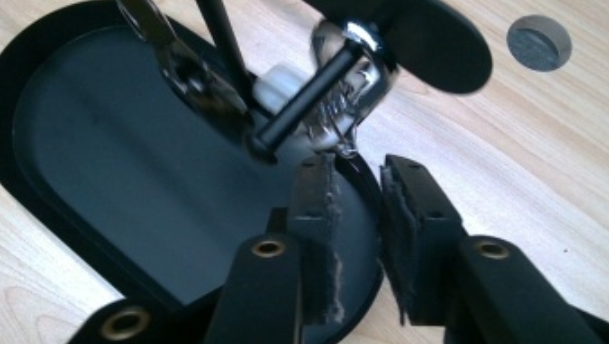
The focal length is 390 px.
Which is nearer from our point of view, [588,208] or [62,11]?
[588,208]

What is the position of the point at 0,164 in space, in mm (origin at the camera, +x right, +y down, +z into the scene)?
(-210, -5, 281)

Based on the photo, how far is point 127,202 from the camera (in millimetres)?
273

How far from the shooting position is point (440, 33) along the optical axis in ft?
0.262

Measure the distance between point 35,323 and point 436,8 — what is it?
0.978ft

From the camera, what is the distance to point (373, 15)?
89 millimetres

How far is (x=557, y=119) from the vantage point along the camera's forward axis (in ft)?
0.905

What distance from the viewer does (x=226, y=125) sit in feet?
0.561

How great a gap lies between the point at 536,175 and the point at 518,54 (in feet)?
0.313

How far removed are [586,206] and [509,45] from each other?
0.131 metres

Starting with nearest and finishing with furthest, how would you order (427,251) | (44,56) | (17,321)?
1. (427,251)
2. (17,321)
3. (44,56)

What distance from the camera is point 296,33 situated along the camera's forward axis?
0.302 metres

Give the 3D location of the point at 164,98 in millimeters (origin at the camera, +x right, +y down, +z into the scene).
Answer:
(-101, -54, 290)

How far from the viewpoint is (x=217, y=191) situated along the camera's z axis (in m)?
0.271

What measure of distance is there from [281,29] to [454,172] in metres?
0.168

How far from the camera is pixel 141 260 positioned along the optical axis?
0.262 m

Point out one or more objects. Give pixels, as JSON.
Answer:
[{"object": "shiny metal ornament", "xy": [352, 81]}]

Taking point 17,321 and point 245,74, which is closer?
point 245,74
